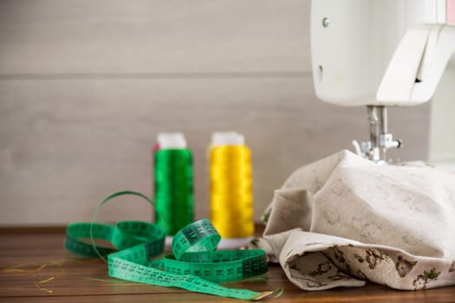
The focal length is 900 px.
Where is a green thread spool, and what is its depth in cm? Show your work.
Pixel: (172, 183)
Endpoints: (172, 132), (174, 234)
Apparent size = sqrt((174 - 172)^2 + (234 - 132)^2) = 102 px
Actual size ≈ 9.8 cm
Depth = focal length * actual size / apparent size = 900 * 9.8 / 102 = 86.5 cm
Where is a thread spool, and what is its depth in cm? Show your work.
Pixel: (231, 189)
Endpoints: (227, 132), (234, 247)
Apparent size = sqrt((234 - 227)^2 + (247 - 132)^2) = 115 px
Actual size ≈ 11.1 cm
Depth = focal length * actual size / apparent size = 900 * 11.1 / 115 = 86.9 cm
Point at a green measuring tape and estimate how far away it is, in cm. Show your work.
Pixel: (170, 267)
Endpoints: (68, 233), (276, 292)
Apparent size = sqrt((276 - 68)^2 + (292 - 233)^2) = 216 px
Actual size ≈ 17.6 cm
Depth = focal length * actual size / apparent size = 900 * 17.6 / 216 = 73.3 cm
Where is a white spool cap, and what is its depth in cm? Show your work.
Pixel: (227, 138)
Endpoints: (211, 138), (244, 138)
Apparent size = 244 - 211 = 33 px
Actual size ≈ 3.2 cm
Depth = focal length * actual size / apparent size = 900 * 3.2 / 33 = 87.3 cm
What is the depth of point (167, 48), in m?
0.998
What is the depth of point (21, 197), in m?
1.002
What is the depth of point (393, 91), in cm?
76.2
